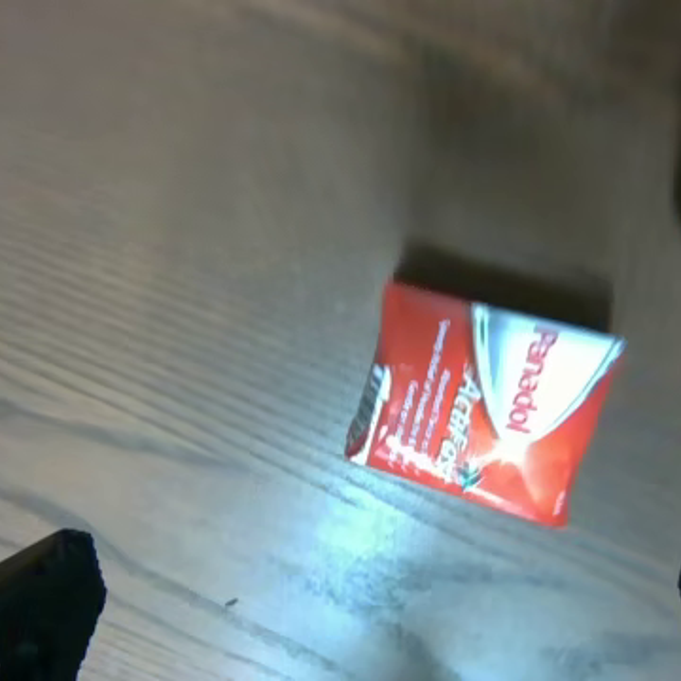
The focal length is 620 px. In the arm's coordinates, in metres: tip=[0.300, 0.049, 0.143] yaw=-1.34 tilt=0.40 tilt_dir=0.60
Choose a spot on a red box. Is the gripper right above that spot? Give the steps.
Red box: pixel (487, 388)
Going straight down, the gripper lands at: (424, 408)
Offset right in the image ≈ 0.021 m
Offset up in the image ≈ 0.008 m
Image right, in the arm's axes = (cos(yaw), sin(yaw)) = (cos(-1.34), sin(-1.34)) = (0.229, -0.973)
Image up, in the arm's axes = (-sin(yaw), cos(yaw)) = (0.973, 0.229)
Move = offset right × image right + offset up × image up = 0.021 × (0.229, -0.973) + 0.008 × (0.973, 0.229) = (0.013, -0.019) m
Goal = tip + move = (0.300, 0.049) + (0.013, -0.019) = (0.313, 0.030) m
Length of the move = √(0.013² + (-0.019)²) = 0.023 m
Lined up (within 0.02 m)? 0.023 ≥ 0.02, so no
